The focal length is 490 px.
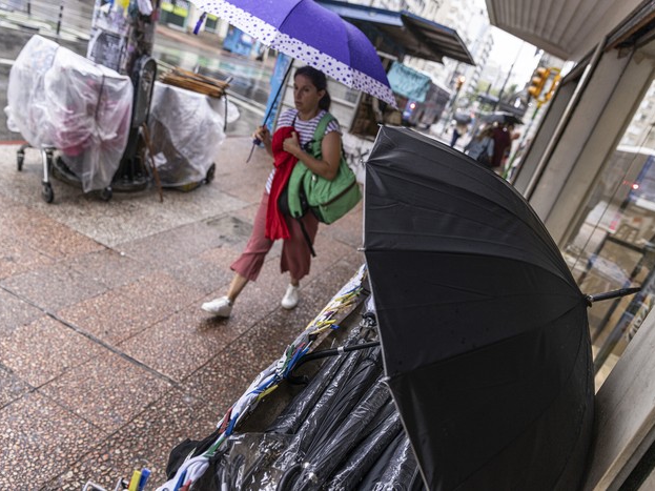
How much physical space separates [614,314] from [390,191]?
307 centimetres

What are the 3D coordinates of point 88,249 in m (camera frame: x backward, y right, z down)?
(-4.45, -2.18, 0.04)

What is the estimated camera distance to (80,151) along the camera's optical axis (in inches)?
202

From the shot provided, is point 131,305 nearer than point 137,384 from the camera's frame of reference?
No

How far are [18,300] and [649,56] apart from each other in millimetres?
5308

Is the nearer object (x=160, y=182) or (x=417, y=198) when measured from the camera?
(x=417, y=198)

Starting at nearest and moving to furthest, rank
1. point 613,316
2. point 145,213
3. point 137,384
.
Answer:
point 137,384 → point 613,316 → point 145,213

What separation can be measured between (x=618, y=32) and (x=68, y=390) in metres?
4.74

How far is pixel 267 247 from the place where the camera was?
3845 millimetres

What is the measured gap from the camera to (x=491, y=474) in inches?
45.3

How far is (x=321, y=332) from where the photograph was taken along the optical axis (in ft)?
7.10

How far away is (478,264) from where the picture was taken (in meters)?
1.36

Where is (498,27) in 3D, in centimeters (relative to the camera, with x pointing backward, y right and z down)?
(-979, 345, -438)

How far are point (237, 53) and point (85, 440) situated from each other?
3289cm

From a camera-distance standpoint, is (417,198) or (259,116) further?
(259,116)

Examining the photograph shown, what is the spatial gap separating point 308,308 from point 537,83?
15.0 m

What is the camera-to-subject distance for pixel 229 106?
8146 millimetres

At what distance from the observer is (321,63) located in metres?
3.17

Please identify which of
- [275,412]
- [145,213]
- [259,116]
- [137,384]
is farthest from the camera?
[259,116]

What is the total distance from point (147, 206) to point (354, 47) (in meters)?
3.42

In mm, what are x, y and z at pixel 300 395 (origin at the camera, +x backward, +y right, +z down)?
(-1914, -107, 590)

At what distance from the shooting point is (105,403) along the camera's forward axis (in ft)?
9.25

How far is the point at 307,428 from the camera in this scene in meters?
1.72
